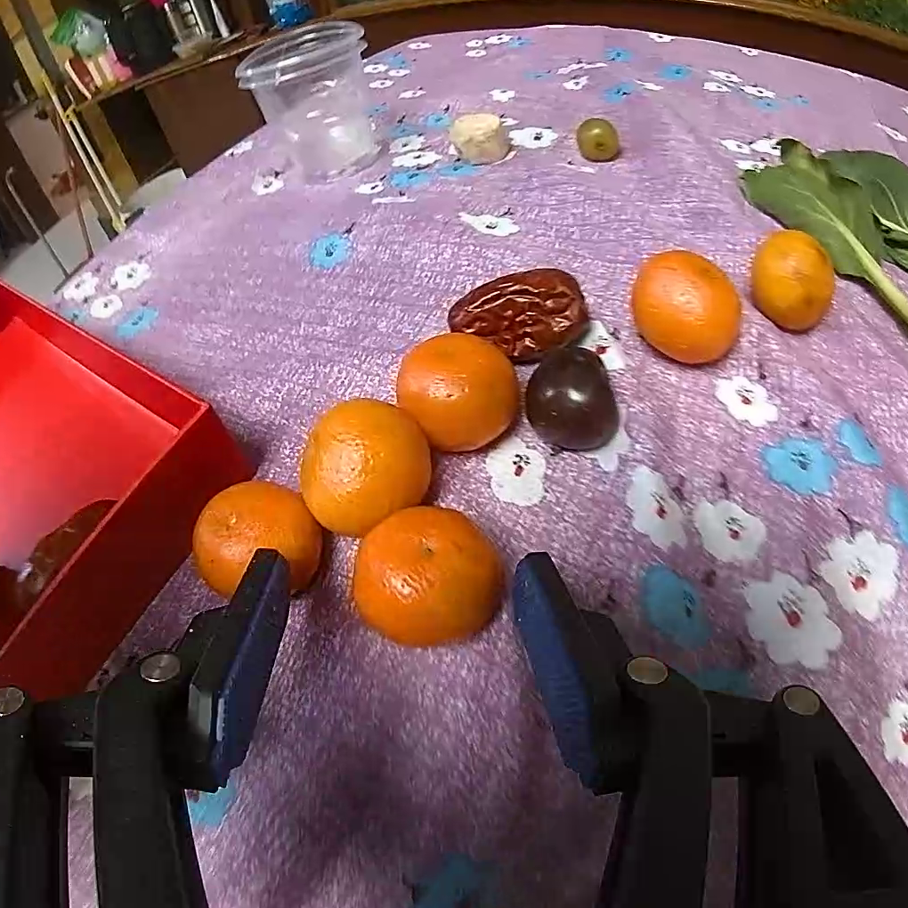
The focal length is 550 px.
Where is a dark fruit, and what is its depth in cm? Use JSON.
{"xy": [572, 410], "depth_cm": 13.6}
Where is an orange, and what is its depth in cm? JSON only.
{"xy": [429, 583], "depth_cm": 10.8}
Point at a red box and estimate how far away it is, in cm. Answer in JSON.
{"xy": [52, 422], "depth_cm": 20.1}
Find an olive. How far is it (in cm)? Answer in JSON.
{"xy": [596, 137], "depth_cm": 23.6}
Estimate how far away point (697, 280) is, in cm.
13.7
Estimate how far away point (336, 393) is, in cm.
18.0
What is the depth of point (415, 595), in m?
0.108
